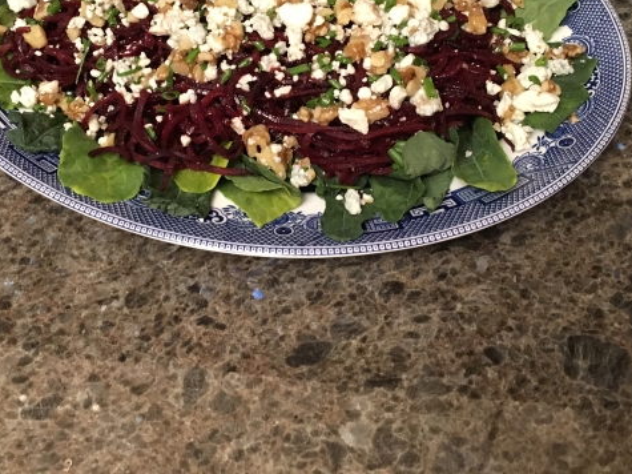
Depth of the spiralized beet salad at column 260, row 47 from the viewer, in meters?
The spiralized beet salad at column 260, row 47 sits about 0.707 m away.
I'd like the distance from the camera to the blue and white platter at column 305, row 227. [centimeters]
The camera is 66.0 cm from the blue and white platter at column 305, row 227.
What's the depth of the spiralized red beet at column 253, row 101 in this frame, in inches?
27.3 in or so.
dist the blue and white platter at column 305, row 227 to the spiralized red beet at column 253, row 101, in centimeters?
It comes to 7.4 cm.
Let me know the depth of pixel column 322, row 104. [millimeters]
Roughly 690 mm from the viewpoint.
